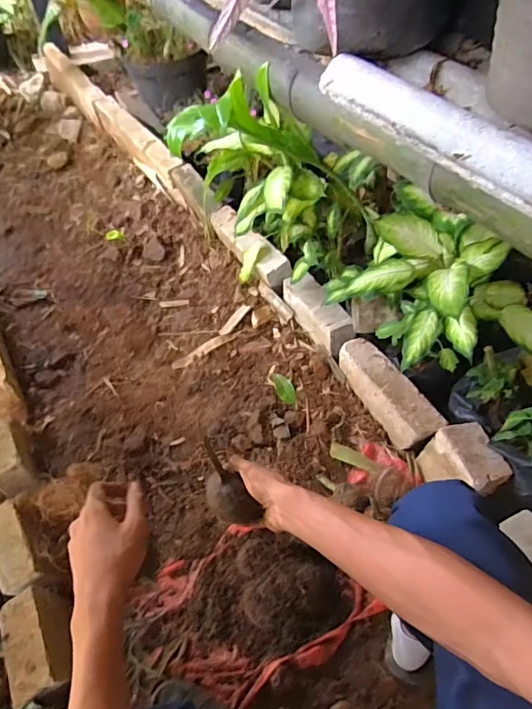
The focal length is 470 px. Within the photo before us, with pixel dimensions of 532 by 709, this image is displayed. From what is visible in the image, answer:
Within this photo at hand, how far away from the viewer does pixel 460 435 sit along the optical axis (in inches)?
35.73

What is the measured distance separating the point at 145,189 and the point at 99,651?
5.547ft

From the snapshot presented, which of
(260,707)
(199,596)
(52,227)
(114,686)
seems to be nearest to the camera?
(114,686)

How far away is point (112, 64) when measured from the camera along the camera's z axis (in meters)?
2.36

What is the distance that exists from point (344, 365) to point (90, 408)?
659 mm

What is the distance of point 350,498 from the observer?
0.91 meters

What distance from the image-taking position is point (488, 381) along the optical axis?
944 mm

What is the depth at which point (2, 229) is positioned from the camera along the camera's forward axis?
1726mm

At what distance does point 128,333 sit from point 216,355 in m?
0.30

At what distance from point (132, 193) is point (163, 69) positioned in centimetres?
55.6

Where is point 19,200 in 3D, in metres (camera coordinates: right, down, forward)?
(-0.909, -0.552, 1.824)

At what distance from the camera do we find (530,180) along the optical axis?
386mm

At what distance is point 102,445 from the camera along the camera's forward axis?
3.726 ft

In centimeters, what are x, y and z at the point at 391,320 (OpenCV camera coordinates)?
(29.0, -7.2, 108.2)

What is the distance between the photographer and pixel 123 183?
1.84 metres

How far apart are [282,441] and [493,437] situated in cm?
45.2

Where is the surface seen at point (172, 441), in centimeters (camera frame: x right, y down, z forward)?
(-22.9, 22.0, 113.4)

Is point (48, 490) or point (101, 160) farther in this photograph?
point (101, 160)

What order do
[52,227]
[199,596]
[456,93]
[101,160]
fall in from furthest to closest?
[101,160] > [52,227] > [199,596] > [456,93]

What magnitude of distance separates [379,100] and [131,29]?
175.8cm

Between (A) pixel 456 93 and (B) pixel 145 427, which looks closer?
(A) pixel 456 93

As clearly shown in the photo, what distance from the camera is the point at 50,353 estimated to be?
1.31m

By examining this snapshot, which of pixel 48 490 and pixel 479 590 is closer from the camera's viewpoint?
pixel 479 590
